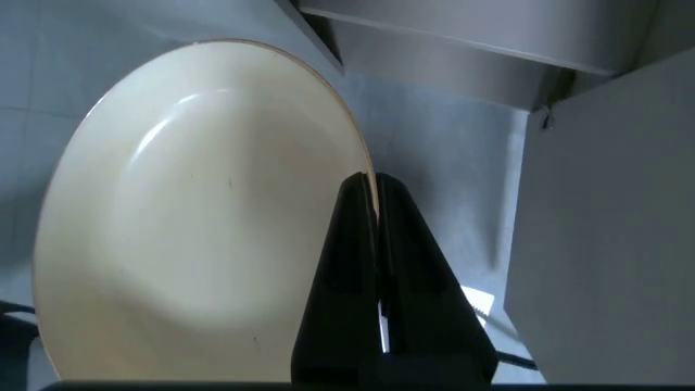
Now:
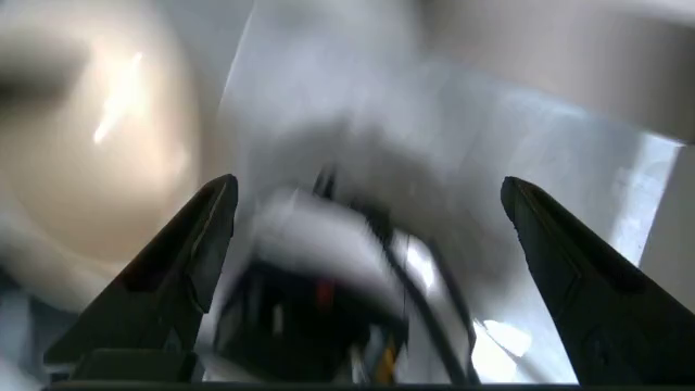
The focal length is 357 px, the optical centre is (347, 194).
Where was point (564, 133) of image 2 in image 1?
[458, 113]
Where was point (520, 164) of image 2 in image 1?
[433, 142]
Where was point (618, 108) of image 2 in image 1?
[486, 91]
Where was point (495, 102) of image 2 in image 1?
[405, 97]
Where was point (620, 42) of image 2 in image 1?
[478, 44]
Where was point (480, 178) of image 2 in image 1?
[405, 158]
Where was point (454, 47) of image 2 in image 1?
[363, 60]
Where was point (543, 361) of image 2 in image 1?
[478, 293]
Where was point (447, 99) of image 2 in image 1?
[369, 99]
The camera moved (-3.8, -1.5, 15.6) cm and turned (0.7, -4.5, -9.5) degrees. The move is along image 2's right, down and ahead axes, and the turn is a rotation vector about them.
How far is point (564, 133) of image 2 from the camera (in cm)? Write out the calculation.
Same point in image 1: (458, 113)
Lens distortion: small
Corrected for the turn = (458, 113) rotated by (-0.7, 4.5, 9.5) degrees = (501, 138)
Disparity in x = 501 - 564 = -63 px
Pixels from centre = 501 - 347 = 154 px
Depth = (focal length * move right - pixels from centre * move ahead) / disparity = (357 * (-3.8) - 154 * 15.6) / (-63) = (-1356.6 - 2402.4) / (-63) = -3759 / (-63) = 59.7 cm
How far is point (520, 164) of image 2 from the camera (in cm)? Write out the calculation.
Same point in image 1: (433, 142)
Lens distortion: small
Corrected for the turn = (433, 142) rotated by (-0.7, 4.5, 9.5) degrees = (470, 163)
Disparity in x = 470 - 520 = -50 px
Pixels from centre = 470 - 347 = 123 px
Depth = (focal length * move right - pixels from centre * move ahead) / disparity = (357 * (-3.8) - 123 * 15.6) / (-50) = (-1356.6 - 1918.8) / (-50) = -3275.4 / (-50) = 65.5 cm
